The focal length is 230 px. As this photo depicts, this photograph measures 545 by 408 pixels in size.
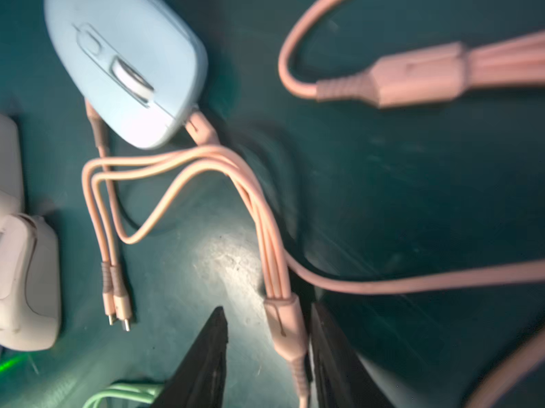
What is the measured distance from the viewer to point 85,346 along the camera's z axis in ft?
0.60

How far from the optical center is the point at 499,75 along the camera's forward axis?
65 millimetres

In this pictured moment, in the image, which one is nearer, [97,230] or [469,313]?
[469,313]

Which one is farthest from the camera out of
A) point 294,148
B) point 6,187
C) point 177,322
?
point 6,187

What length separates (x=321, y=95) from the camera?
85 millimetres

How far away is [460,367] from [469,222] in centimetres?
4.5

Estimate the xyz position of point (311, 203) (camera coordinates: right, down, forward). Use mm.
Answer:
(16, -1, 96)

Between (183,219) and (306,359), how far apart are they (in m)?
0.09

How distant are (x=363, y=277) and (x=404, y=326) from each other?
0.02 metres

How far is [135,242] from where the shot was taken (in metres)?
0.14

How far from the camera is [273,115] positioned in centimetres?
9.9

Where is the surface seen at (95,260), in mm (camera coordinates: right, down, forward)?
(-130, 38, 166)

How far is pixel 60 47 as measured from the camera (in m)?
0.10

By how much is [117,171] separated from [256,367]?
0.439 feet

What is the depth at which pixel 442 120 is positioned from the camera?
76 mm

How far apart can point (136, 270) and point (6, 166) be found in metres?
0.16

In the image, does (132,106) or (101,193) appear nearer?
(132,106)

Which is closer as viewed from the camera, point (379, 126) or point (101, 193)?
point (379, 126)

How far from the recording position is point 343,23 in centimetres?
8.4

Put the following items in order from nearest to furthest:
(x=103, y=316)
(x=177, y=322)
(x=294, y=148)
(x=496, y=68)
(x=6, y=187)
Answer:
(x=496, y=68) → (x=294, y=148) → (x=177, y=322) → (x=103, y=316) → (x=6, y=187)

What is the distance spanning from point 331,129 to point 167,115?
0.07 metres

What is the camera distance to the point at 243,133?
0.348 ft

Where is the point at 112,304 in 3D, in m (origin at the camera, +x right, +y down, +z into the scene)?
(-0.106, 0.062, 0.152)
